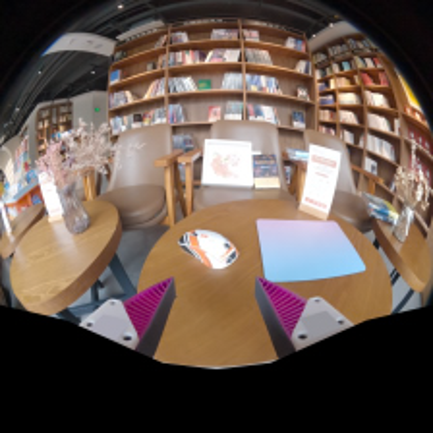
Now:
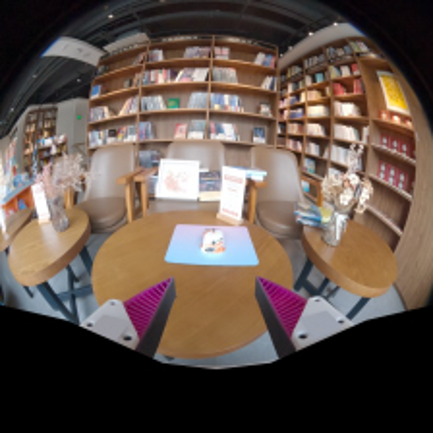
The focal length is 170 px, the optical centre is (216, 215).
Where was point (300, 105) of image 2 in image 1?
[330, 91]
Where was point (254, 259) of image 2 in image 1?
[360, 264]
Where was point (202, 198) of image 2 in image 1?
[257, 184]
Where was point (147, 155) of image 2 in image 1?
[180, 140]
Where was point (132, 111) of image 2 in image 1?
[159, 93]
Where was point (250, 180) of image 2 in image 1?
hidden
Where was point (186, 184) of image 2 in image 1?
[237, 169]
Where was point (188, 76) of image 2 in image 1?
[219, 56]
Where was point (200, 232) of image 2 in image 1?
[289, 230]
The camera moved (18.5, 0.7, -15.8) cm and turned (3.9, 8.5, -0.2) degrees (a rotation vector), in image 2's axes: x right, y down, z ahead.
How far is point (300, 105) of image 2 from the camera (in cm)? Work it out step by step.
Same point in image 1: (330, 91)
Lens distortion: too large to triangulate
Estimated depth ≈ 258.7 cm
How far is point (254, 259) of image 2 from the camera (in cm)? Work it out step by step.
Same point in image 1: (360, 264)
Lens distortion: too large to triangulate
Estimated depth ≈ 46.7 cm
